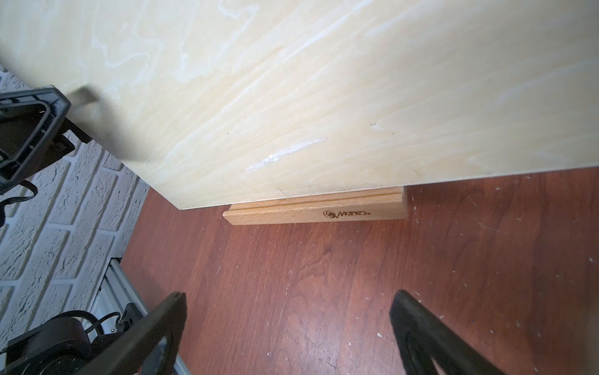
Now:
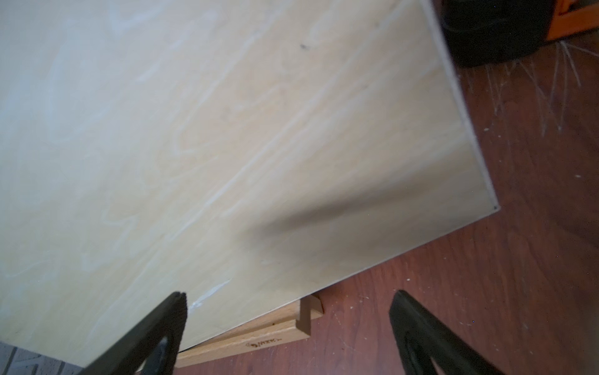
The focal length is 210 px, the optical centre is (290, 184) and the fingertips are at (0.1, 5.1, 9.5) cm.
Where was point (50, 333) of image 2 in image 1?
[134, 145]
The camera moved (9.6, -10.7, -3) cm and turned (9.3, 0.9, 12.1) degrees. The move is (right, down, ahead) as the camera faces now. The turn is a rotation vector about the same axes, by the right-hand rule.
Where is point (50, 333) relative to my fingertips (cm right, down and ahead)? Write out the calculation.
In image 1: (134, 145)
Lens distortion: small, but non-square pixels can throw off triangulation
Estimated depth ≈ 19.5 cm
Right of the camera ≈ -22.3 cm
Down from the camera ≈ 13.0 cm
From the fingertips = (right, down, depth) − fingertips = (-22.3, 13.0, 19.5) − (0.1, 5.1, 9.5) = (-22.4, 7.9, 10.0) cm
Would closing now pinch that exact spot? no
